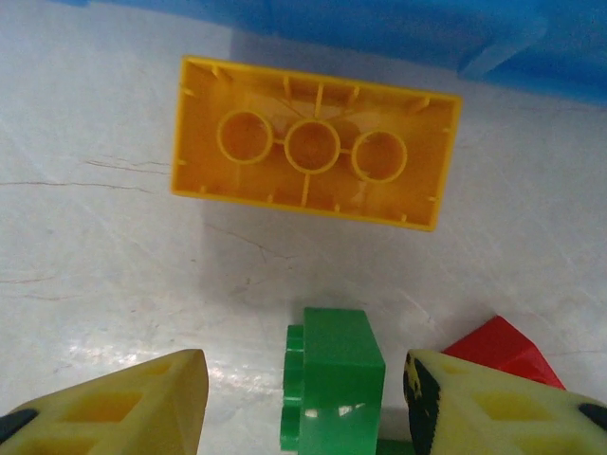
(1) What's the image-vertical offset of the upturned orange brick @ column 313, row 157 from the gripper's line in the wrist camera (centimeters)? Answer in JSON. Positive means down.
Solution: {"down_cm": -4.5}
(2) Measure the gap from the fingertips to the small green brick @ column 333, row 379. I need it in centimeters. Answer in JSON.
Solution: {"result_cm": 0.9}
(3) Depth of the upturned orange brick @ column 313, row 157 from the viewer (centimeters)? Answer in JSON.
Solution: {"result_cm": 10.2}
(4) Find the left/right offset of the upturned orange brick @ column 313, row 157 relative to the tips of the gripper. I need it in centimeters. Answer in JSON. Use signs: + is right.
Solution: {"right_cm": 0.2}
